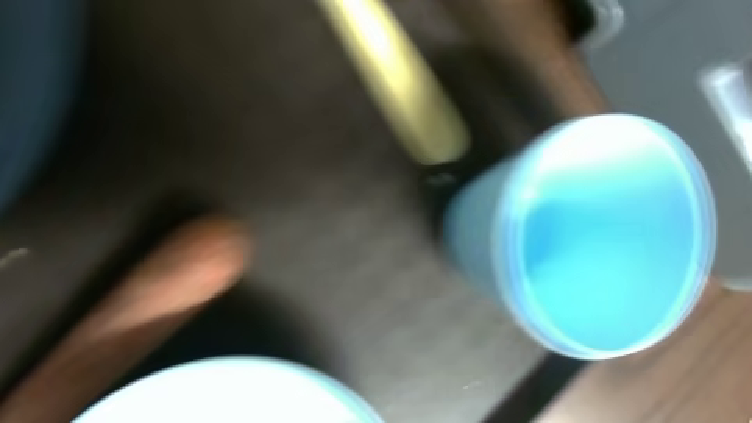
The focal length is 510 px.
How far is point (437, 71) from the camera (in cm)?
22.0
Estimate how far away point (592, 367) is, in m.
0.265
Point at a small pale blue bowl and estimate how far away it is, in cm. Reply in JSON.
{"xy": [579, 227], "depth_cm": 21.3}
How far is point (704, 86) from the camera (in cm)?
20.4
